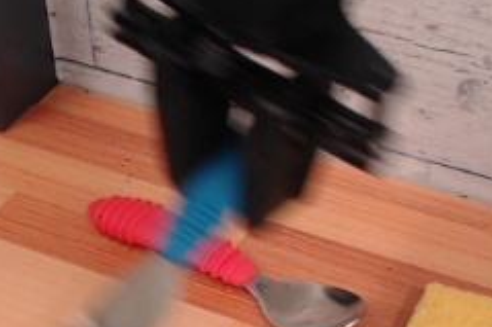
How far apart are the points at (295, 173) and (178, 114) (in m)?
0.04
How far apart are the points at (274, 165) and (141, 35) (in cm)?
6.3
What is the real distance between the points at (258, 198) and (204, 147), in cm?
3.5
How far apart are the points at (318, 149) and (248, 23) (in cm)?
5.4
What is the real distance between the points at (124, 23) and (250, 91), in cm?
5.0
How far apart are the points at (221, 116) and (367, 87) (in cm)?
7.6
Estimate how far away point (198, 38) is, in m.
0.38
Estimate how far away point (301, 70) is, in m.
0.37
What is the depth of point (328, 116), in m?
0.37
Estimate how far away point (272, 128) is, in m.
0.37
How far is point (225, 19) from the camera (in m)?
0.36
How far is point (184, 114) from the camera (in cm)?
39.2
